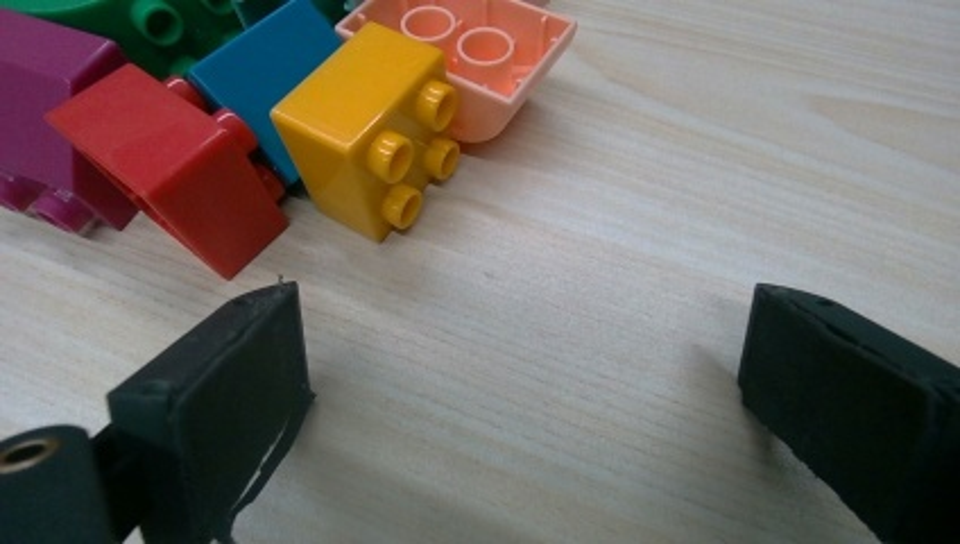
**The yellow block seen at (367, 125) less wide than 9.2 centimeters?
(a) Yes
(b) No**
(a)

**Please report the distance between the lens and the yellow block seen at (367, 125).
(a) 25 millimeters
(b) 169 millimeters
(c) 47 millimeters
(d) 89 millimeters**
(d)

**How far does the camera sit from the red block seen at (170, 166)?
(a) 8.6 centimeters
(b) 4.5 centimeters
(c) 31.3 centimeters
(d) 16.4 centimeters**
(a)

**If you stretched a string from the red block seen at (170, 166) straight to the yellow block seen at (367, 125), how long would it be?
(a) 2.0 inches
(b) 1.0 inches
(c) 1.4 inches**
(c)

